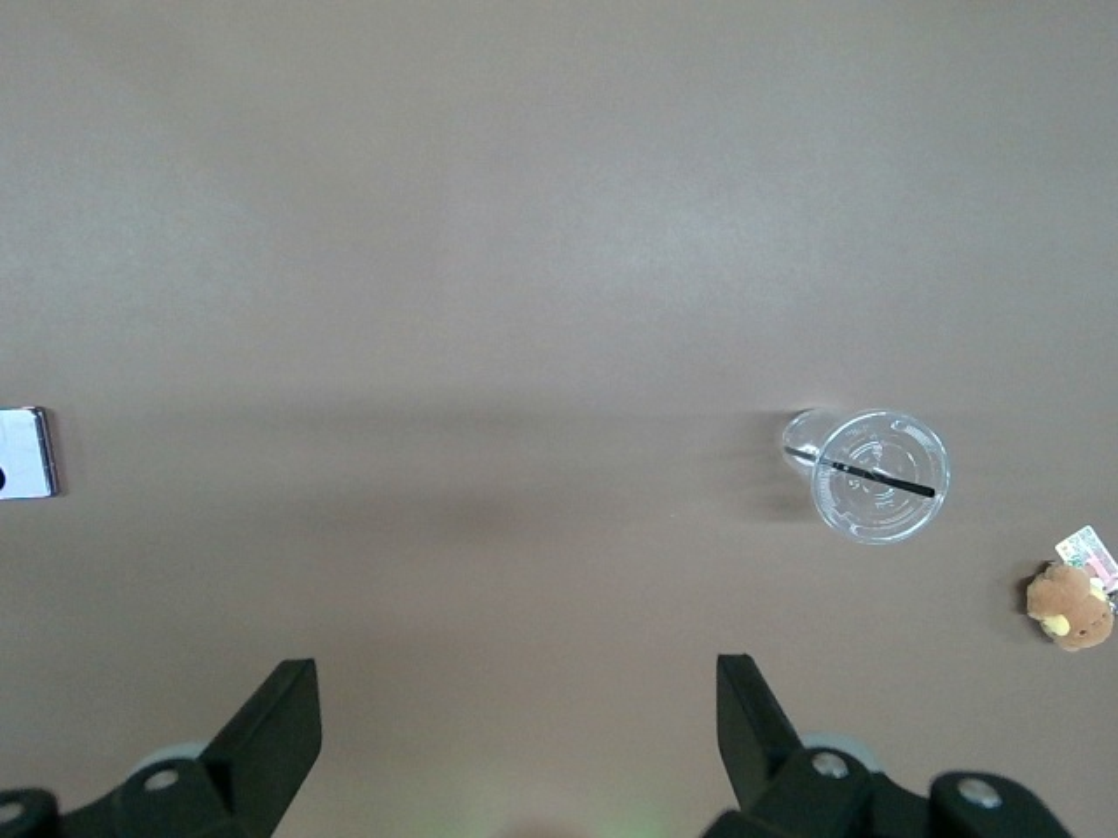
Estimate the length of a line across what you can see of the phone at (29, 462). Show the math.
True size: about 8.7 cm
Edge pixels: (29, 407), (29, 498)
Size in pixels = 498 - 407 = 91 px
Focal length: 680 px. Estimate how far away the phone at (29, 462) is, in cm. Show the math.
Depth = focal length * true size / size in pixels = 680 * 8.7 / 91 = 65.0 cm
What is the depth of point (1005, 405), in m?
0.606
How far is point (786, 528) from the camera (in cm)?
63.0
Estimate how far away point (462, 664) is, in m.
0.661
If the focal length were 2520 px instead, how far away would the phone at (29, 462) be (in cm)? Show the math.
Depth = focal length * true size / size in pixels = 2520 * 8.7 / 91 = 240.9 cm
